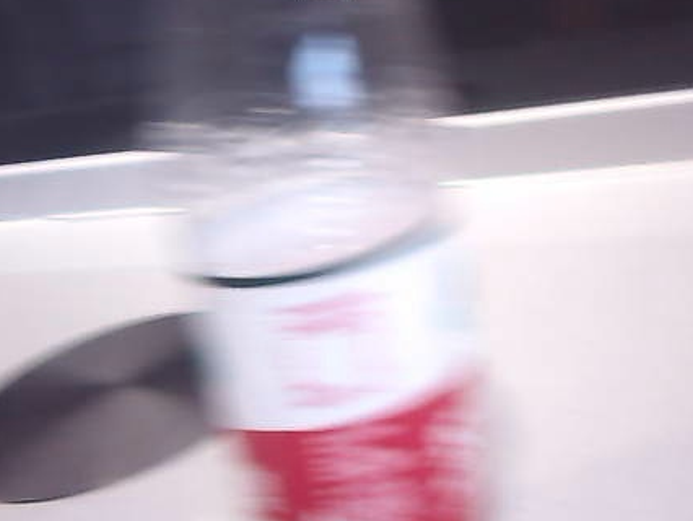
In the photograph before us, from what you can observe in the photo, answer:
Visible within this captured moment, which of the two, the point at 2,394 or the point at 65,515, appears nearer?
the point at 65,515

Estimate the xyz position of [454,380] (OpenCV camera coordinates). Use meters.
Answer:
(0.026, 0.029, 0.179)

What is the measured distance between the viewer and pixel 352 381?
160 millimetres

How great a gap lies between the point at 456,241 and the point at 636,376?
7.92 inches

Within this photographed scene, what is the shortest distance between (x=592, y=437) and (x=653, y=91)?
1.179 feet

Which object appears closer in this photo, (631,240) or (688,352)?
(688,352)

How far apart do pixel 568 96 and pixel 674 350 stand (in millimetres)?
299

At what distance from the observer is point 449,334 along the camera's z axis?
6.91 inches

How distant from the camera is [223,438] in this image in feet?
1.079

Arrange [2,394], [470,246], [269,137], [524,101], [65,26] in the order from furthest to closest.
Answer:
[65,26] > [524,101] > [470,246] > [2,394] > [269,137]

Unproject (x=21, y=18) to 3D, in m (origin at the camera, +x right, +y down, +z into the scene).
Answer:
(-0.289, -0.216, 0.689)

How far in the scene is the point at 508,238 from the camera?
482 millimetres

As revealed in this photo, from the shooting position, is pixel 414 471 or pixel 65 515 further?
pixel 65 515

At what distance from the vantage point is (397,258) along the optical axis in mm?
157

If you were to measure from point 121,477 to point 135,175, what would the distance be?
0.420 metres

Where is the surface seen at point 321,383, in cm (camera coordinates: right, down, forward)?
(-0.5, 2.6, 15.8)

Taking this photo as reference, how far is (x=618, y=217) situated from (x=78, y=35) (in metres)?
0.492

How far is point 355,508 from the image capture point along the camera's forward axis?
171 millimetres

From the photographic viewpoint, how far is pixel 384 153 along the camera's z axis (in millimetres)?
153

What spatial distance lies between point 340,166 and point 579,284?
285mm

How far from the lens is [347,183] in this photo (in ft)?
0.493

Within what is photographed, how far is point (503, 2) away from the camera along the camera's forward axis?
1.824 ft

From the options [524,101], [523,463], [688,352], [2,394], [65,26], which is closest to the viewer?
[523,463]
